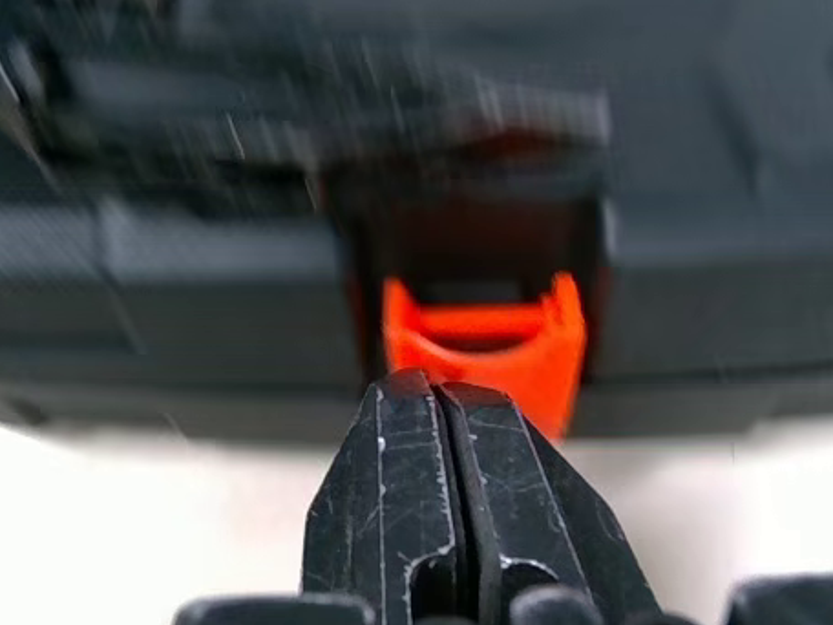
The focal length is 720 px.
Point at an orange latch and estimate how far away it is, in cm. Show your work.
Position in the image: (486, 337)
Opposite edges: (387, 362), (583, 354)
Size in pixels = √((583 - 387)² + (362 - 354)²) = 196 px
True size ≈ 3.2 cm
Distance = focal length · true size / size in pixels = 720 · 3.2 / 196 = 11.8 cm
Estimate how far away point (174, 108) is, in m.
0.093
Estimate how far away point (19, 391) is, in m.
0.134
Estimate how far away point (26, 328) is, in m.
0.119
